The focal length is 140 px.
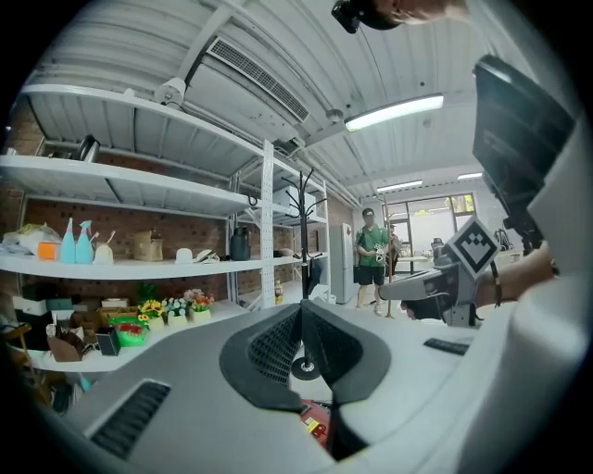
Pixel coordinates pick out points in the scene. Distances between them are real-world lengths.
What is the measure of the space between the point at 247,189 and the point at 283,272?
4.109 ft

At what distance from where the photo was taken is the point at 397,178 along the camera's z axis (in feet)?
11.083

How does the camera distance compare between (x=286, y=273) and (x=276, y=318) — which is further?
(x=286, y=273)

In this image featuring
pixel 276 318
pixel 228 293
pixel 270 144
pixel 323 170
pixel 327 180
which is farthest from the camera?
pixel 327 180

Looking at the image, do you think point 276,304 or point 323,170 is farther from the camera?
point 323,170

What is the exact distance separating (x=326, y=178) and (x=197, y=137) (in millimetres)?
2542

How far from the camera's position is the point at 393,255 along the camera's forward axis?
1.543 metres

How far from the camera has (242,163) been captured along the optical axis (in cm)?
112.3

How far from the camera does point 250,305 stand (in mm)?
1039

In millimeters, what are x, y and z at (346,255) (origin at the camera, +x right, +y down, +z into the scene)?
(871, 362, 2486)

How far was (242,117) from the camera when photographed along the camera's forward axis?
4.044 feet

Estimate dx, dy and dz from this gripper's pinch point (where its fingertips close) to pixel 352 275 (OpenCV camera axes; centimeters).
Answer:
(111.5, 76.5, 265.0)

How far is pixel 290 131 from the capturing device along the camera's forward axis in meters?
1.544

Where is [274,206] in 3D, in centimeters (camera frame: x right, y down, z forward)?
(-18.7, -23.1, 107.2)

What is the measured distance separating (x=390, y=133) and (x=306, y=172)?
1647mm

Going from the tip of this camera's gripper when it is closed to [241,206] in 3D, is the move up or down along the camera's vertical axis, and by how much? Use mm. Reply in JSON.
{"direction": "up", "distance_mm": 272}

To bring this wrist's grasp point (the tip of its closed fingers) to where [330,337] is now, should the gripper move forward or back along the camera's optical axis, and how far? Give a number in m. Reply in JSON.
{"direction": "back", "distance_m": 0.034}

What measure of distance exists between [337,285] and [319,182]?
2.115m

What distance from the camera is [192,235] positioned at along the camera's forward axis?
1.099 meters

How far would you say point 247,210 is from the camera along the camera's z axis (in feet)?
3.700

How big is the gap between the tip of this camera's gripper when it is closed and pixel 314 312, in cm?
1.9

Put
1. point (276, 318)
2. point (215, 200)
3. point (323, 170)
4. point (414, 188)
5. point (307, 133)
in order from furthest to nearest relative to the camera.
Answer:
point (414, 188)
point (323, 170)
point (307, 133)
point (215, 200)
point (276, 318)

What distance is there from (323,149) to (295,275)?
233.5cm

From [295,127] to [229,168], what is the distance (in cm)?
134.0

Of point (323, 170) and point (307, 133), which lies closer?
point (307, 133)

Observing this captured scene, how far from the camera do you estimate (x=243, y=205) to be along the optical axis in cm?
91.6

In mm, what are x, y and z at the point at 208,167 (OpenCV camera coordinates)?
(-845, -655, 1109)
